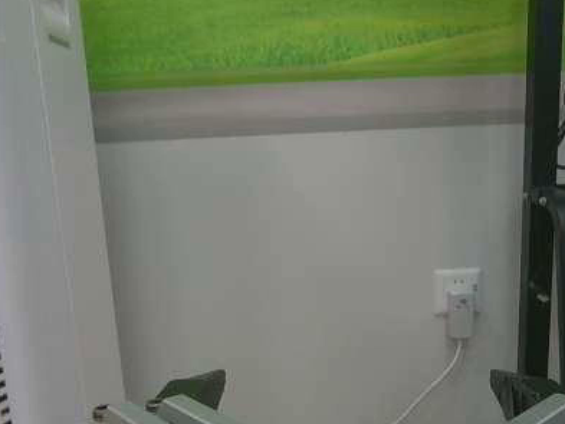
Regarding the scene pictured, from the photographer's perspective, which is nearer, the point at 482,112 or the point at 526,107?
the point at 526,107

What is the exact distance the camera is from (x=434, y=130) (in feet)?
3.19

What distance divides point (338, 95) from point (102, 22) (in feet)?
1.31

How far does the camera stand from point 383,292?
101.4 cm

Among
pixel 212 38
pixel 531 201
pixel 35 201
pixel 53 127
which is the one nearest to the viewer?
pixel 35 201

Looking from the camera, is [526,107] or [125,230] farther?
[125,230]

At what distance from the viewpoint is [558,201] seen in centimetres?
77.7

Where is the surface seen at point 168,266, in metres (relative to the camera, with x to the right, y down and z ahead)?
(-0.199, 0.098, 1.020)

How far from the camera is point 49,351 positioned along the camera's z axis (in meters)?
0.60

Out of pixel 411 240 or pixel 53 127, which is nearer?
pixel 53 127

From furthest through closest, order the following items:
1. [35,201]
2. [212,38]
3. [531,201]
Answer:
[212,38]
[531,201]
[35,201]

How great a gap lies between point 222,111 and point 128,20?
20.5 centimetres

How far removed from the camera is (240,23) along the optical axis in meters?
0.96

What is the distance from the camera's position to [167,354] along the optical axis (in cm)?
104.4

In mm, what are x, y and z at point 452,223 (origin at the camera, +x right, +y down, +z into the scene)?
(304, 21, 994)

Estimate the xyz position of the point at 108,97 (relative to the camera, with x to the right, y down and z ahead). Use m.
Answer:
(-0.286, -0.190, 0.982)

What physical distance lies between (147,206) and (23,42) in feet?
1.44

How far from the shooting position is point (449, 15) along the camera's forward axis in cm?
94.6

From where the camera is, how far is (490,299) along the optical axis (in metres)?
1.01

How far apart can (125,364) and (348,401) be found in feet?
1.37

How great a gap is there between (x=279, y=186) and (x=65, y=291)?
436mm

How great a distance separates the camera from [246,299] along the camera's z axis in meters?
1.02

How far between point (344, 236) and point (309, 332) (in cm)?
19.0
